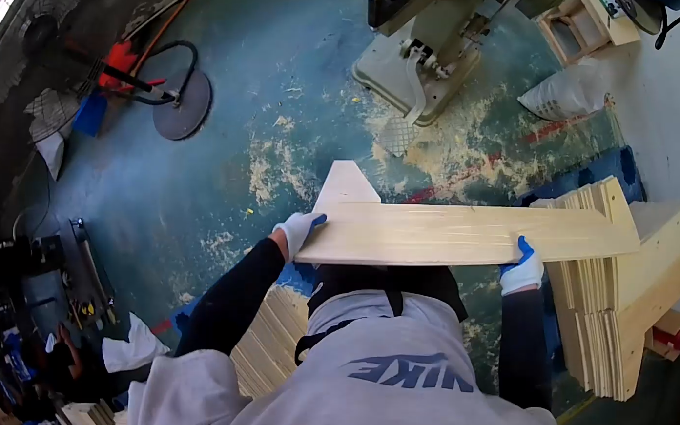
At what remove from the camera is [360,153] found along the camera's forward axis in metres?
1.398

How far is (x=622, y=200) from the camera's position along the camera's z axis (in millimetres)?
674

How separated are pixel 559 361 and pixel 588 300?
71.7 centimetres

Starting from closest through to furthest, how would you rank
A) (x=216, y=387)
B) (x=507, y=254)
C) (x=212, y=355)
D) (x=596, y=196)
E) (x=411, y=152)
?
1. (x=216, y=387)
2. (x=212, y=355)
3. (x=507, y=254)
4. (x=596, y=196)
5. (x=411, y=152)

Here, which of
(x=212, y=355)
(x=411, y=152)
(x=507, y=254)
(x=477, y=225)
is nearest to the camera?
(x=212, y=355)

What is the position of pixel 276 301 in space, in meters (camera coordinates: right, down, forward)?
(-0.273, 0.372, 1.203)

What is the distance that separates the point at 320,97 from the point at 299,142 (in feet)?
0.799

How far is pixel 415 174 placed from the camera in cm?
137.2

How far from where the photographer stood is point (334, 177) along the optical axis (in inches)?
34.33

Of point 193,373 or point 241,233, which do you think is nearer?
point 193,373

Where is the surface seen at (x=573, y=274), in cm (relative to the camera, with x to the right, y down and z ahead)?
(98.5, 27.9, 97.0)

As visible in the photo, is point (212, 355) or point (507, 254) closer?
point (212, 355)

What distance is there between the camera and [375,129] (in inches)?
53.49

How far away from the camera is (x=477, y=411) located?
0.218m

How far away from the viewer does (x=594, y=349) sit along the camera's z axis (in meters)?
0.884

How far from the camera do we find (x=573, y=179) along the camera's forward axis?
3.932ft

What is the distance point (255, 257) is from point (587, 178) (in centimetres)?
165.3

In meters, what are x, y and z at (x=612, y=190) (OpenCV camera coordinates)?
(0.892, -0.069, 0.678)

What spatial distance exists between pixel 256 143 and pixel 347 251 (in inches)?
41.41

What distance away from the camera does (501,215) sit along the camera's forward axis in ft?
2.057

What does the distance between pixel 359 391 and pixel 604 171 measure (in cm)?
176.7

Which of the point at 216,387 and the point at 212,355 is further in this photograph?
the point at 212,355

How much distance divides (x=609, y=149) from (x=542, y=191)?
0.681 metres
